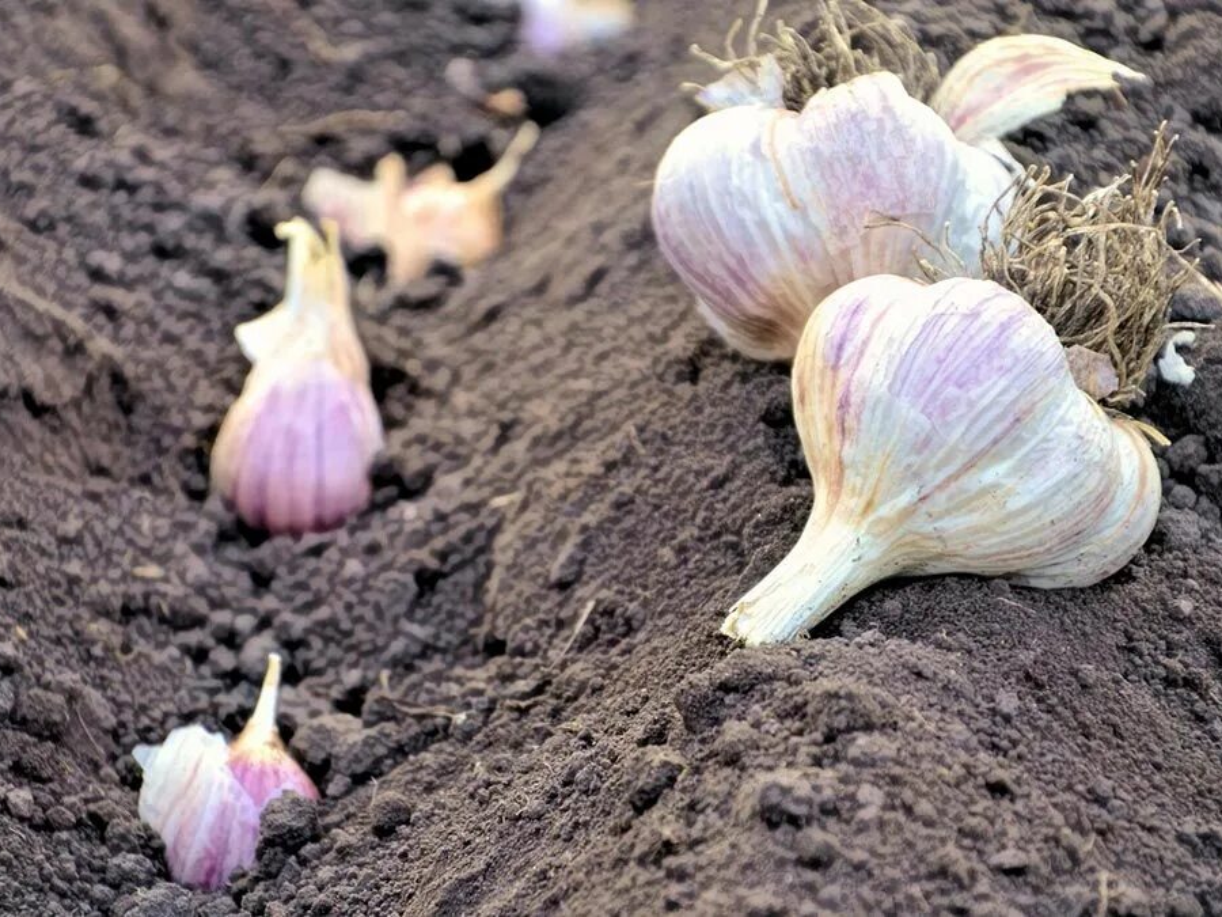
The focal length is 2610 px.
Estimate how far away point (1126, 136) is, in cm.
43.2
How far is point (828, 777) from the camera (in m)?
0.329
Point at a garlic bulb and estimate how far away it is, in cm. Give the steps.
Location: (849, 178)
Endpoints: (668, 261), (1122, 65)
Apparent size = sqrt((1122 - 668)**2 + (261 - 65)**2) = 495 px
Physical size ~ 7.3 cm
Depth = focal length * physical size / apparent size = 2610 * 7.3 / 495 = 38.5 cm
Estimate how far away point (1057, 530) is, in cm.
35.9
